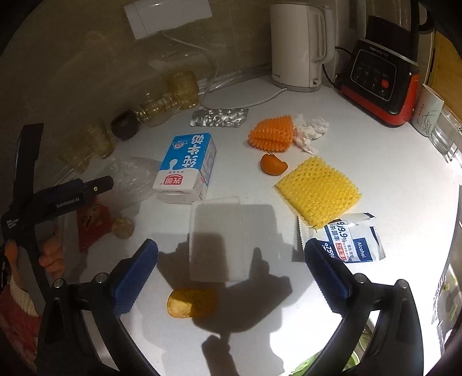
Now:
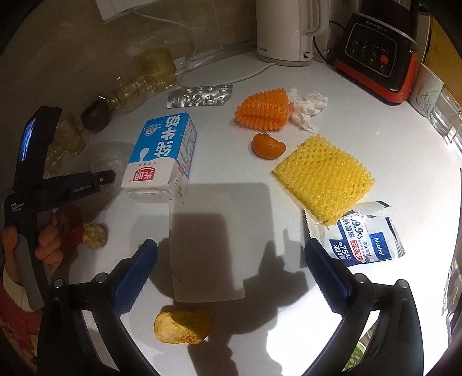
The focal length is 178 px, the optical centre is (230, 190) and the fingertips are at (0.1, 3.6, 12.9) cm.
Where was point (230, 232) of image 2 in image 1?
[238, 231]
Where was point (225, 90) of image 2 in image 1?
[242, 113]
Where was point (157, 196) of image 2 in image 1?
[182, 198]
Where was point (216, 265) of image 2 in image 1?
[225, 255]
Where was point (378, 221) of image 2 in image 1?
[362, 229]
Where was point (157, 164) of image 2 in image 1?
[184, 172]
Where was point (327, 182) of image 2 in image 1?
[317, 194]
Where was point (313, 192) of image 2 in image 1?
[305, 202]
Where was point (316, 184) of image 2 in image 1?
[308, 196]
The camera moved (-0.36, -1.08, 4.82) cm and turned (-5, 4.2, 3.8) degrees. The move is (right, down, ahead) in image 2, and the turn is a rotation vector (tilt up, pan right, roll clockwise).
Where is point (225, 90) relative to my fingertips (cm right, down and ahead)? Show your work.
Match in image 1: (242, 113)
Lens distortion: too large to triangulate
Depth by eye ≈ 27.3 cm
Right of the camera ≈ -0.8 cm
Down from the camera ≈ -17.4 cm
Offset = (right, down, depth) − fingertips = (-0.8, -17.4, 27.3) − (0.1, 3.6, 12.9) = (-0.9, -21.0, 14.4) cm
Between the fingers? no
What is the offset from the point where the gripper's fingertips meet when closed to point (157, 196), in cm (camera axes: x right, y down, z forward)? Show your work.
Match in image 1: (182, 198)
Lens distortion: too large to triangulate
Depth by eye ≈ 17.4 cm
Right of the camera ≈ -7.5 cm
Down from the camera ≈ 0.6 cm
Offset = (right, down, depth) − fingertips = (-7.5, 0.6, 17.4) − (0.1, 3.6, 12.9) = (-7.6, -3.0, 4.5) cm
Between the fingers? no
